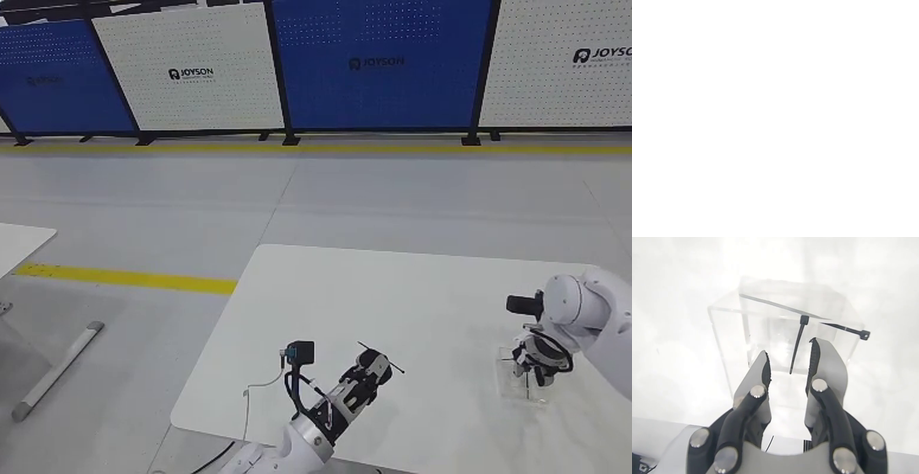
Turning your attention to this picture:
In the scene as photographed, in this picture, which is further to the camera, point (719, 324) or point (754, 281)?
point (719, 324)

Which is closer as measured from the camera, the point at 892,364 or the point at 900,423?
the point at 892,364

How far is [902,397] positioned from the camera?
15.8 centimetres

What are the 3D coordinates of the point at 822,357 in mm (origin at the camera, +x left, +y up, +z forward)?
(-32, -1, 98)

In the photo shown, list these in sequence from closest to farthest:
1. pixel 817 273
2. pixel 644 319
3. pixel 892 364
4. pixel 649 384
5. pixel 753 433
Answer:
1. pixel 753 433
2. pixel 817 273
3. pixel 892 364
4. pixel 644 319
5. pixel 649 384

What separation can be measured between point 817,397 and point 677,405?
0.919 feet

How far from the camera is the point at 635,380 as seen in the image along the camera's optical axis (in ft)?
0.85

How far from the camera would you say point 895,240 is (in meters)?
0.08

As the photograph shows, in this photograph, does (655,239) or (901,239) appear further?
(655,239)

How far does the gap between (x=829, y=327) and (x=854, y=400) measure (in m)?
0.11

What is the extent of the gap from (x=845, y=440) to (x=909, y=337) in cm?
11.3

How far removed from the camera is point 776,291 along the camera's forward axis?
0.393 feet

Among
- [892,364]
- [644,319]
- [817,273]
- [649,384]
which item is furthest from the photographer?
[649,384]

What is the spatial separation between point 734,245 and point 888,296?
115 millimetres

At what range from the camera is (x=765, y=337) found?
152 millimetres

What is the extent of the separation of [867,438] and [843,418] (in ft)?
0.04

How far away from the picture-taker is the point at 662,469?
463 mm

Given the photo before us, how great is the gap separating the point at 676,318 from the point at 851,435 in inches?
6.93

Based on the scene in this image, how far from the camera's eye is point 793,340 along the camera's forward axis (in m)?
0.15

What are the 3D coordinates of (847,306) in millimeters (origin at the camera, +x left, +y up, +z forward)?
(-58, 38, 111)

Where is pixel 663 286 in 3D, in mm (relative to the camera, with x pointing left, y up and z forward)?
(90, 58, 143)

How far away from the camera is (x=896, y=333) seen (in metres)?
0.11

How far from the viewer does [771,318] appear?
13.6 cm
